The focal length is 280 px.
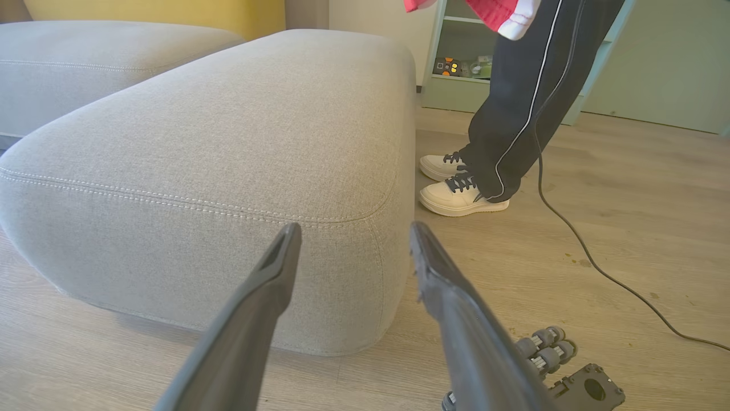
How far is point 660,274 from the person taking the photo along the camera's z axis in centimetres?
71.8

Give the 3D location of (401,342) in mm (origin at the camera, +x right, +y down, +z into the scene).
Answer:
(74, 277, 534)

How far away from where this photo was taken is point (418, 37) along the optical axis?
1.47 metres

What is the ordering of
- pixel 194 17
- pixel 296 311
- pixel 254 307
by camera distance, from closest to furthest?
pixel 254 307, pixel 296 311, pixel 194 17

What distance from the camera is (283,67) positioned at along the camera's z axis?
556 millimetres

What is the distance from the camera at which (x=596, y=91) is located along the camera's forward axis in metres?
1.65

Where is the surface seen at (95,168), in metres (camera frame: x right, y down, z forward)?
(-0.304, -0.032, 0.308)

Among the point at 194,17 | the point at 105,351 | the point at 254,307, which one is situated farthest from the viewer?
the point at 194,17

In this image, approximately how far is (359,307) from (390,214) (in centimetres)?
11.4

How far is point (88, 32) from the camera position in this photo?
2.680ft

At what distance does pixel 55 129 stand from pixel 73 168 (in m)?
0.10

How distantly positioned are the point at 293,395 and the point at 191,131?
1.412 feet

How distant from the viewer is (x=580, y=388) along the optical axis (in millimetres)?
328

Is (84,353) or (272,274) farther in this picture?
(84,353)

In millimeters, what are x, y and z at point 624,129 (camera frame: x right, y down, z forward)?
(1490, -385, 1541)

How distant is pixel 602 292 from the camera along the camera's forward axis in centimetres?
66.4

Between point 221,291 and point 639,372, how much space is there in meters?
0.77

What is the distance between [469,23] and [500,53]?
101.3 cm

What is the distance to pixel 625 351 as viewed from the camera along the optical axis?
548mm

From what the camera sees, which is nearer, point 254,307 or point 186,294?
point 254,307

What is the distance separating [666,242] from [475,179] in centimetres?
64.8

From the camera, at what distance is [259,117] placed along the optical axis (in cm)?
37.7
